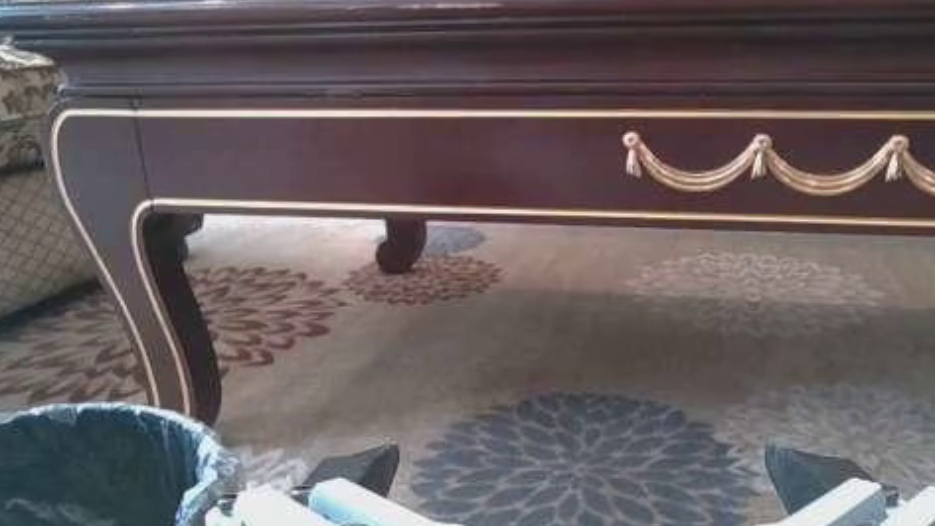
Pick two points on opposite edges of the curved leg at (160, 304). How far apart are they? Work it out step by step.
Physical size ≈ 36.7 cm
Edges: (78, 116), (212, 420)
Apparent size = √((212 − 78)² + (420 − 116)²) = 332 px
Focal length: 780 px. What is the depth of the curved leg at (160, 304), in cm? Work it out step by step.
Depth = focal length × physical size / apparent size = 780 × 36.7 / 332 = 86.2 cm
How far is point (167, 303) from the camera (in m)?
0.86
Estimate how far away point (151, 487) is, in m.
0.49
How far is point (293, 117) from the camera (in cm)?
73.7
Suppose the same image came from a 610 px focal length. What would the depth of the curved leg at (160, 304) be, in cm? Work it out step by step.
Depth = focal length × physical size / apparent size = 610 × 36.7 / 332 = 67.4 cm
